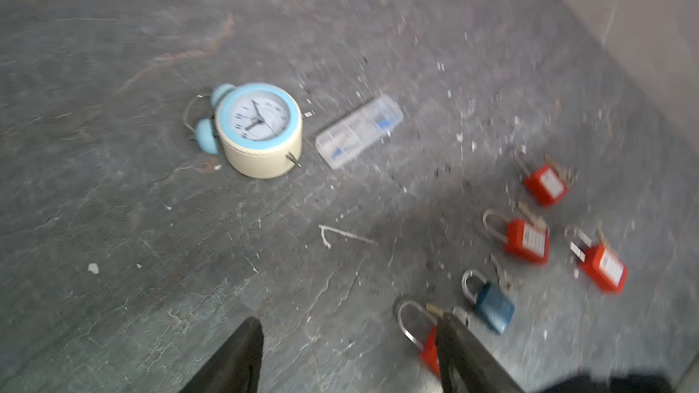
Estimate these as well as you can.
If the arm must grab whichever item is horizontally nearer the right edge of the image, which does it take, the red padlock at x=427, y=354 or the alarm clock?
A. the alarm clock
B. the red padlock

B

Suppose the blue padlock at x=493, y=305 is moved to where the alarm clock now sits. Which way does it go in the image, right or left?
A. right
B. left

B

